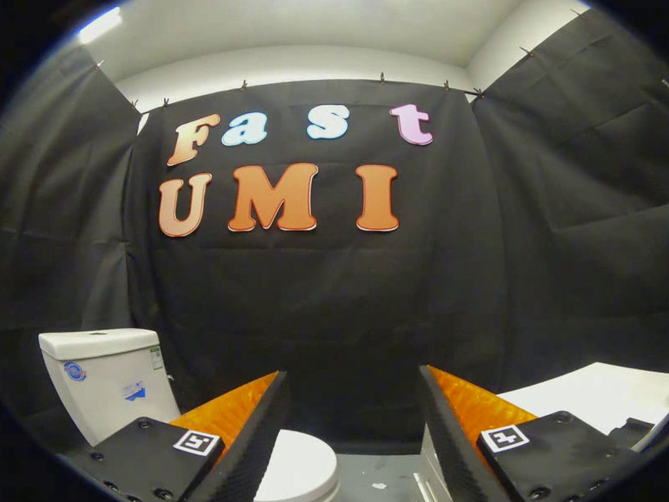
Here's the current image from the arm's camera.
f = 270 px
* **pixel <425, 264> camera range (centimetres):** 115.7
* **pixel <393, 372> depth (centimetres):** 111.3
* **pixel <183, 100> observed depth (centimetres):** 141.4
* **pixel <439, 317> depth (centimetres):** 111.8
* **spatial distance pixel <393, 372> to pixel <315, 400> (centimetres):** 42.2
